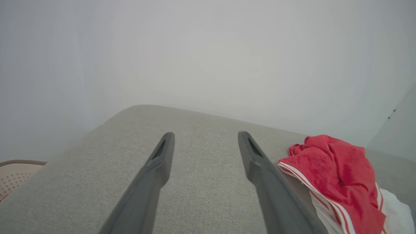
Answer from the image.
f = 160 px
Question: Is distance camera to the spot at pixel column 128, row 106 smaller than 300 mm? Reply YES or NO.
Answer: NO

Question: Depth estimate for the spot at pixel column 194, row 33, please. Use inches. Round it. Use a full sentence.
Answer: Seen from the camera, the spot at pixel column 194, row 33 lies at a depth of 22 in.

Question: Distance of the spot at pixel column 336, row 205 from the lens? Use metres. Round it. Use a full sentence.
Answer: From the lens, the spot at pixel column 336, row 205 is about 0.22 m away.

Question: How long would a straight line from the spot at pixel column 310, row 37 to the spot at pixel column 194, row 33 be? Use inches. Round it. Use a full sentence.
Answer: The distance separating the spot at pixel column 310, row 37 and the spot at pixel column 194, row 33 is roughly 16 in.

